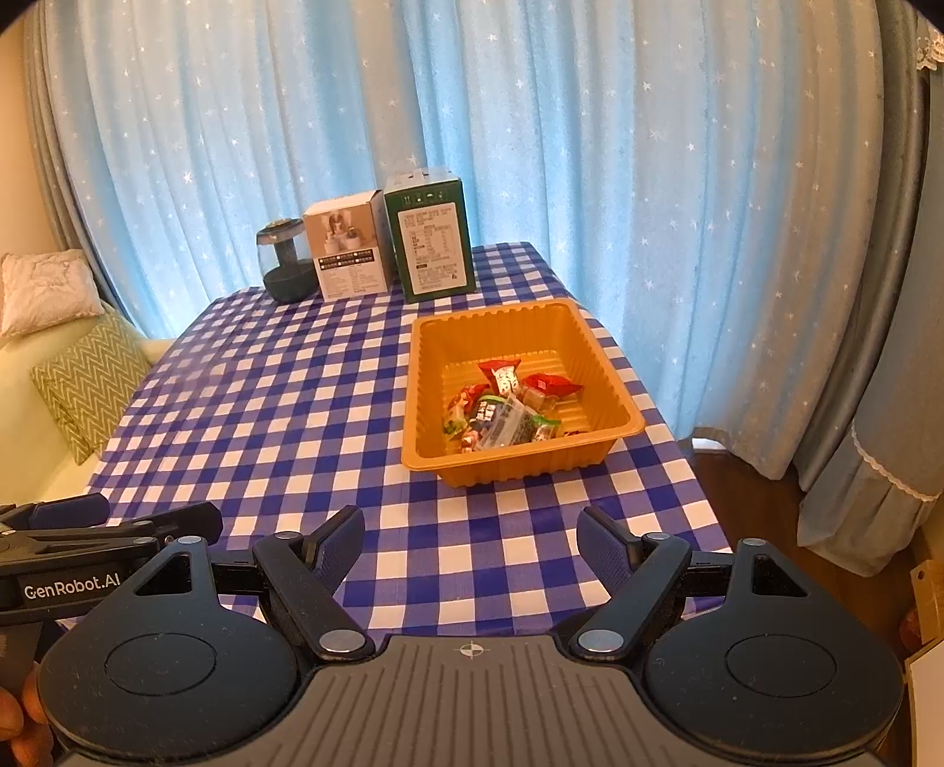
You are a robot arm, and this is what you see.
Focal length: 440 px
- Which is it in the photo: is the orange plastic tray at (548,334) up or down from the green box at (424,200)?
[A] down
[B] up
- [A]
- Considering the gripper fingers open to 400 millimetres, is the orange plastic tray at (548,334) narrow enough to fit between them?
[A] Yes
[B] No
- [A]
